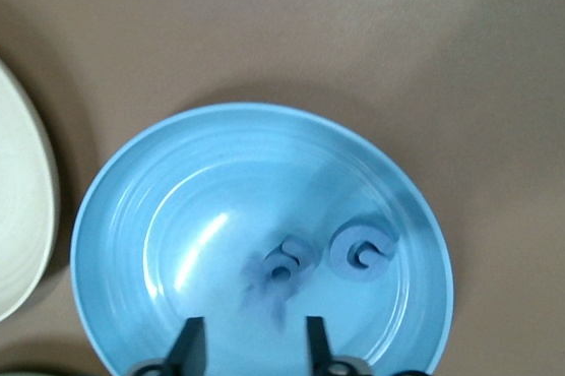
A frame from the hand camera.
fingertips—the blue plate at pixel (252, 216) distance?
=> 7.0 centimeters
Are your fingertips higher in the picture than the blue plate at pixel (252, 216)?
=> no
